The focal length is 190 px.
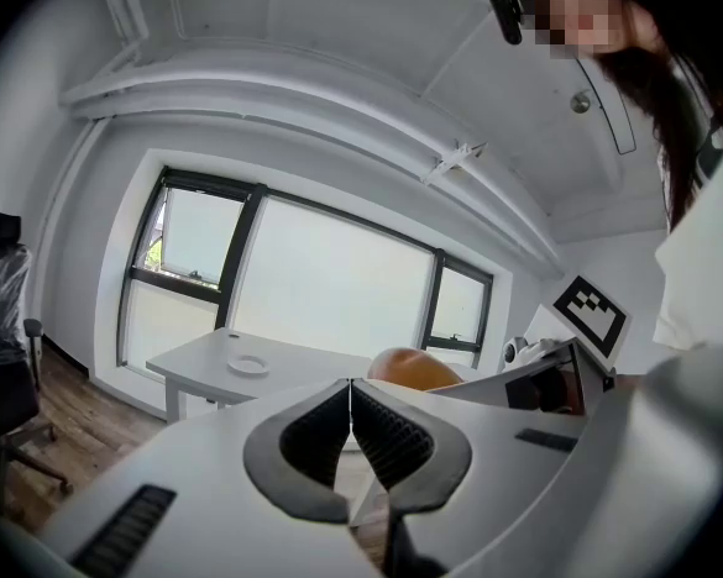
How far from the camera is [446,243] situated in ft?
5.18

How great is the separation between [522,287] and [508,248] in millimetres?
539

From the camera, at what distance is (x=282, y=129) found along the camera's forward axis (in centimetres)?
90.1

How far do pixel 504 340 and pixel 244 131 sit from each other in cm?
297.6

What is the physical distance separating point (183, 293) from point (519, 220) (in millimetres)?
2787

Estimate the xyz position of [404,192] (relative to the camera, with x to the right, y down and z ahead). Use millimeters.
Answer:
(335, -738, 1311)

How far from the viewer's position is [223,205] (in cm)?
118.6

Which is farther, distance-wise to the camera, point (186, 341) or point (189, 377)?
point (186, 341)

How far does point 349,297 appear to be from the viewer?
4.926 feet

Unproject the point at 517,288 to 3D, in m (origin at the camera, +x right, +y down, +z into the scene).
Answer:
(1.817, -0.002, 1.840)

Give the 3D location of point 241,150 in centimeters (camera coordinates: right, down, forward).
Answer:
(-76.7, -90.8, 90.0)

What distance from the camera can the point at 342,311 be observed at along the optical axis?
1.48 meters

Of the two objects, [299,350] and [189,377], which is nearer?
[189,377]

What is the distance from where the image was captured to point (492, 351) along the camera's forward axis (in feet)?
5.89

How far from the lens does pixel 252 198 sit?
116.2cm

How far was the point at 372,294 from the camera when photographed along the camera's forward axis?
1574mm

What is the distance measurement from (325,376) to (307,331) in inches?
29.49

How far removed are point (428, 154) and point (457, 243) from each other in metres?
0.80

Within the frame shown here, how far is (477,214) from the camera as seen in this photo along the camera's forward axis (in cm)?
140.4

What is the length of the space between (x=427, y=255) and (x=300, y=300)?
1260 mm

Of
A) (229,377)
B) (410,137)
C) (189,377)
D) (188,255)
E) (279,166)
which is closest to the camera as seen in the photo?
(189,377)

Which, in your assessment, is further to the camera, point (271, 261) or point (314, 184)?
point (271, 261)

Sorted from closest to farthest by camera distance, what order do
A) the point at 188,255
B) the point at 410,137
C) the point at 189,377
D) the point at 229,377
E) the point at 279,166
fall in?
the point at 189,377
the point at 229,377
the point at 410,137
the point at 279,166
the point at 188,255
